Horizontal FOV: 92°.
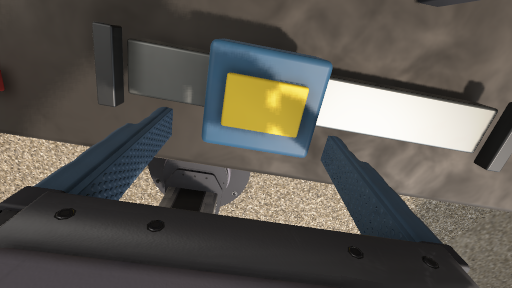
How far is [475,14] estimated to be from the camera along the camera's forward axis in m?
0.238

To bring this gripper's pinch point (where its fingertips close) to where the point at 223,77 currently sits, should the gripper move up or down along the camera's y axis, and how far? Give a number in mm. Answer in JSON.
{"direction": "up", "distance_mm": 41}

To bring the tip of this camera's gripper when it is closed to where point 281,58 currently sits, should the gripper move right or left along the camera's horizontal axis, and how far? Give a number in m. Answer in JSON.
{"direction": "right", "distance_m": 0.023}

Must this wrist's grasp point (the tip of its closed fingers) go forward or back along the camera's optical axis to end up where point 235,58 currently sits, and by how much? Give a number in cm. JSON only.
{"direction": "back", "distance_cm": 3.4}

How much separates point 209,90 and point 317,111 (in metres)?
0.084

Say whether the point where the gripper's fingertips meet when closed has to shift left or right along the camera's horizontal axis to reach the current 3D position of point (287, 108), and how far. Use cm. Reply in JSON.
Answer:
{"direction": "right", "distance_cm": 2.8}

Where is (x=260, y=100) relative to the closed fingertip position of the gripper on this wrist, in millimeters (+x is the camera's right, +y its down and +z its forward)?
(8, -24, -28)

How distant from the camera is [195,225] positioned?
7.2 centimetres

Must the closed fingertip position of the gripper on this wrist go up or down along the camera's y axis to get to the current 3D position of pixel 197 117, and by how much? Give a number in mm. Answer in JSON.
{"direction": "up", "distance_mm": 22}

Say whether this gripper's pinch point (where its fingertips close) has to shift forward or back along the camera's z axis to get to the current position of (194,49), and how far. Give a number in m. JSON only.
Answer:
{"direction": "forward", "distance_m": 0.022}

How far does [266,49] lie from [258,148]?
0.250 feet

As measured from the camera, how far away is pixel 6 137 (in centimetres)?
113.9

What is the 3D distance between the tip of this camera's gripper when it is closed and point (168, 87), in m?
0.093

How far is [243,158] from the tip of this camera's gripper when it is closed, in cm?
9.4

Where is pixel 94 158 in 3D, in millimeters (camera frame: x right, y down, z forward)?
(-73, 7, 112)

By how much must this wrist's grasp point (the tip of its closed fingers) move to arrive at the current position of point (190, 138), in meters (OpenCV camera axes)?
(-0.071, 0.001, 0.079)

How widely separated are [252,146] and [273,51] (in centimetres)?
7.4

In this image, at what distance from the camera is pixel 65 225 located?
0.063 metres

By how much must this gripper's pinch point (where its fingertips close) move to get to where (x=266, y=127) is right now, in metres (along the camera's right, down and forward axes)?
(0.013, -0.005, -0.019)

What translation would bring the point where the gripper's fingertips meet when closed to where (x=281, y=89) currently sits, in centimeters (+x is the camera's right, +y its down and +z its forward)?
(2.3, -3.2, -3.1)
